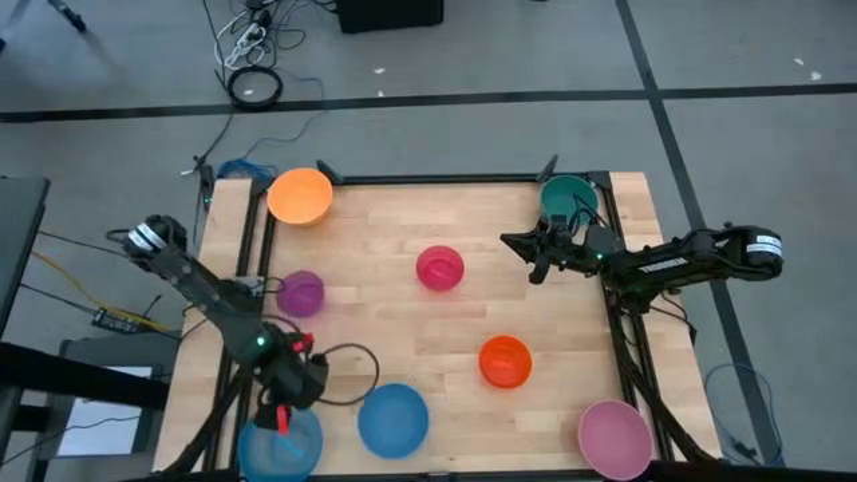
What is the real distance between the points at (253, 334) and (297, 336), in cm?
20.4
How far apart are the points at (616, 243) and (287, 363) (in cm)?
63.6
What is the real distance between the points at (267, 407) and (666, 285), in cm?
80.5
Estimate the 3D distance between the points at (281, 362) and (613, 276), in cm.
64.6
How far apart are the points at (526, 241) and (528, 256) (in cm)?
3.2
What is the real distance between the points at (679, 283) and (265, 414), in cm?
81.9
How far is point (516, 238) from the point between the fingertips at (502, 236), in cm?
3.1
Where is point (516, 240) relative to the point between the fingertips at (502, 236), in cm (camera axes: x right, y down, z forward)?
2.6, 0.9, -1.7
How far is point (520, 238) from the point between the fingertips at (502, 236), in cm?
3.9
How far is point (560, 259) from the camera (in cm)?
89.0
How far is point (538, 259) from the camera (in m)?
0.833
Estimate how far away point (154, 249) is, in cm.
69.2
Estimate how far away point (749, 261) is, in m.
0.690
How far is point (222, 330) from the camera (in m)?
0.657
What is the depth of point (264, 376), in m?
0.681
